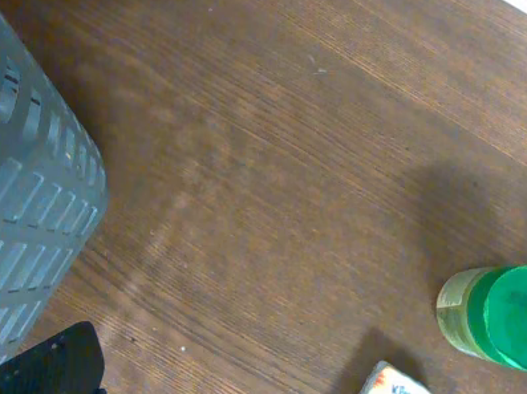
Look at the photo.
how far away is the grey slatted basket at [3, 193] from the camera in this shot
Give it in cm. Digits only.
18.6

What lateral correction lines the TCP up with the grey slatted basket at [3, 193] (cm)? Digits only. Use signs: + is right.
-13.8

